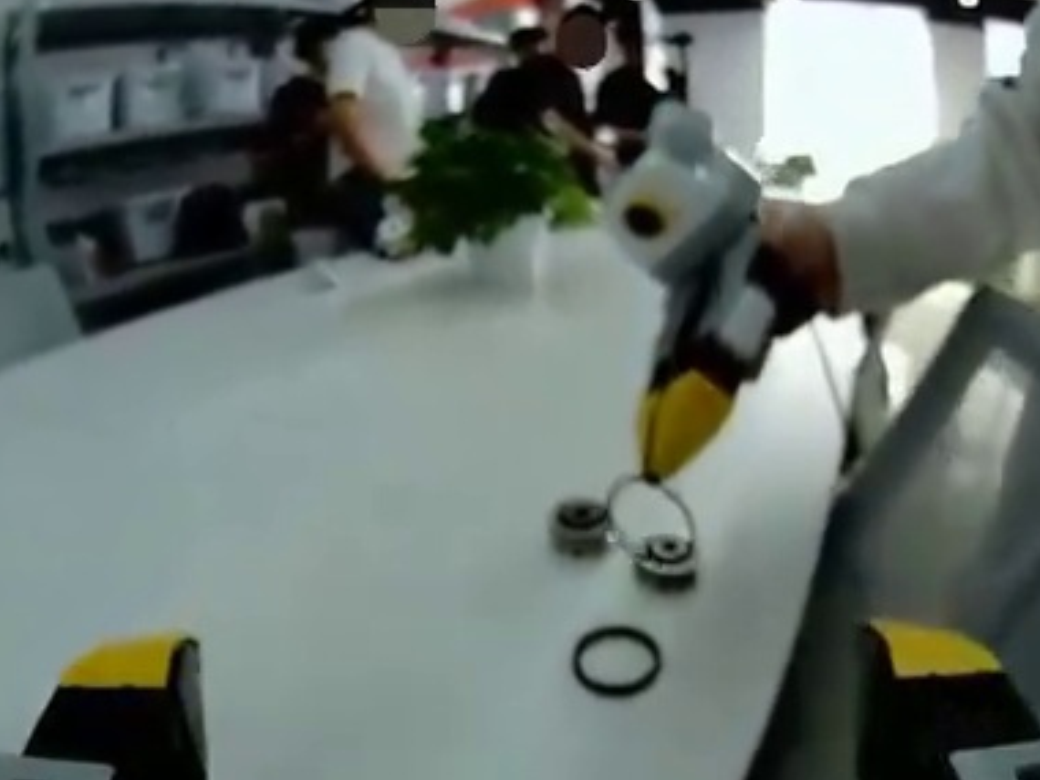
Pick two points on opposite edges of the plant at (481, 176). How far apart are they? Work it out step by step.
Actual size ≈ 29.1 cm
Opposite edges: (399, 196), (564, 157)
Size in the image = √((564 − 399)² + (196 − 157)²) = 170 px
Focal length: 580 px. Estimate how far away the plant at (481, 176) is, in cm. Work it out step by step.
Distance = focal length × actual size / size in the image = 580 × 29.1 / 170 = 99.3 cm
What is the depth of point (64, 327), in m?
1.08
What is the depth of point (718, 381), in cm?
25.0
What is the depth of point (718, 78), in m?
4.82
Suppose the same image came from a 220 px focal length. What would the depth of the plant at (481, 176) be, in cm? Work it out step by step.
Distance = focal length × actual size / size in the image = 220 × 29.1 / 170 = 37.7 cm
